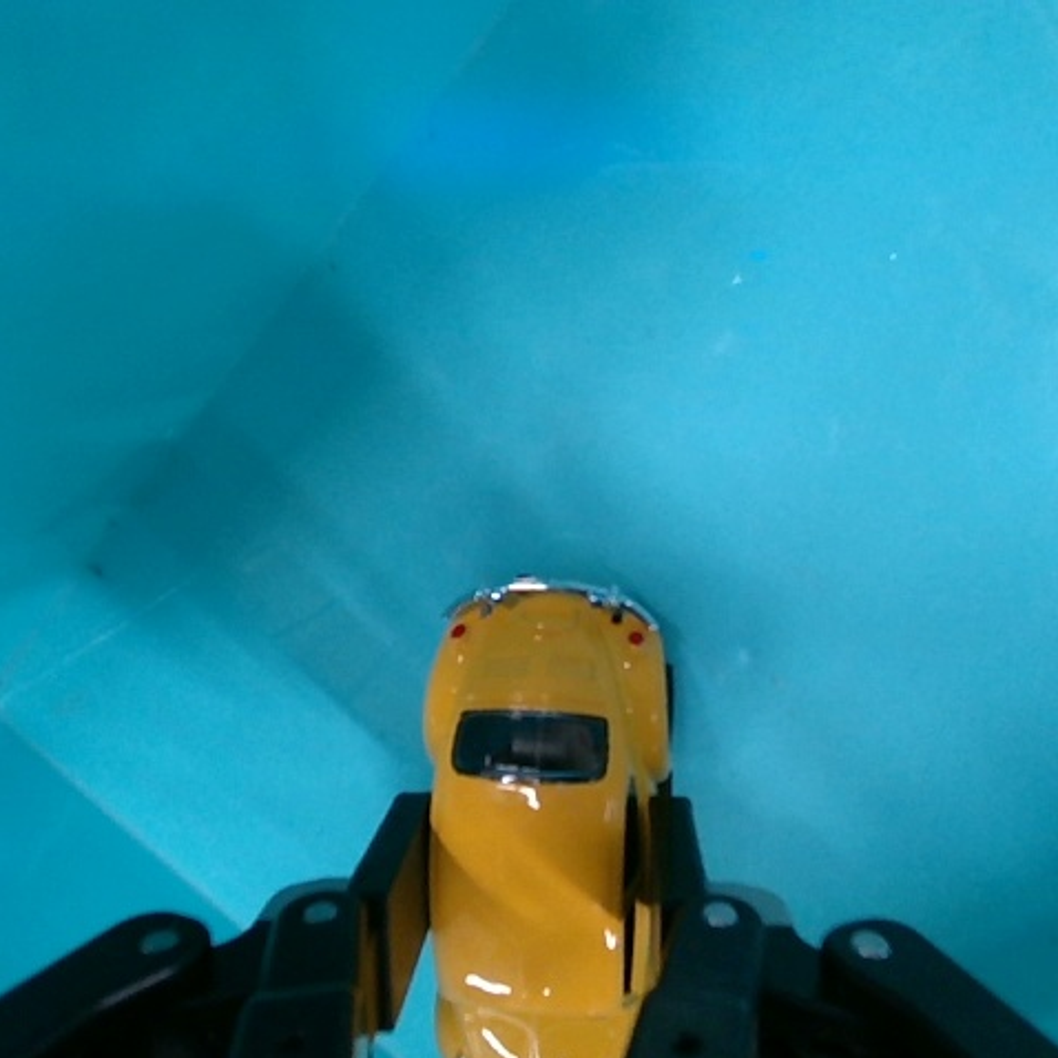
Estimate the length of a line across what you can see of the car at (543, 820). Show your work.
Real size: about 3.6 cm
Endpoints: (430, 820), (649, 820)
Size in the image = 649 - 430 = 219 px
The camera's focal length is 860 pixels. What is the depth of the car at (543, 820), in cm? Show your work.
Depth = focal length * real size / size in the image = 860 * 3.6 / 219 = 14.1 cm
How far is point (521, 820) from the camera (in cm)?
13.2
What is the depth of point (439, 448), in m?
0.163
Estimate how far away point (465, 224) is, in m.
0.148
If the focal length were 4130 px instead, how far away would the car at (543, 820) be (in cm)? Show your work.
Depth = focal length * real size / size in the image = 4130 * 3.6 / 219 = 67.9 cm
